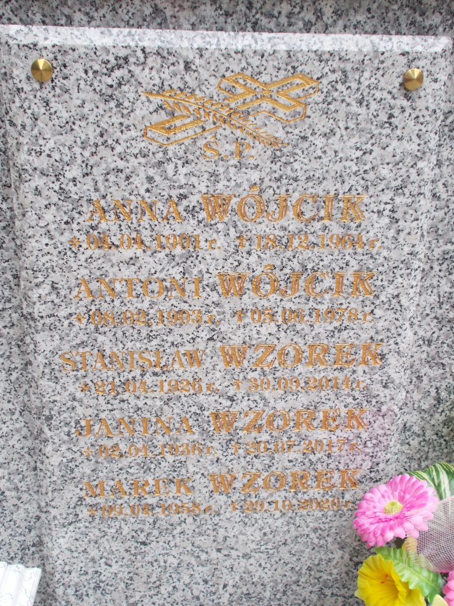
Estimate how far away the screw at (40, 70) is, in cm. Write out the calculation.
Edge pixels: (42, 58), (42, 83)
Real size ≈ 2.4 cm
Size in the image = 83 - 58 = 25 px
Focal length ≈ 680 px
Depth = focal length · real size / size in the image = 680 · 2.4 / 25 = 65.3 cm
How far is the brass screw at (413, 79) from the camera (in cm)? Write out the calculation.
Edge pixels: (413, 68), (413, 91)
Real size ≈ 2.4 cm
Size in the image = 91 - 68 = 23 px
Depth = focal length · real size / size in the image = 680 · 2.4 / 23 = 71.0 cm
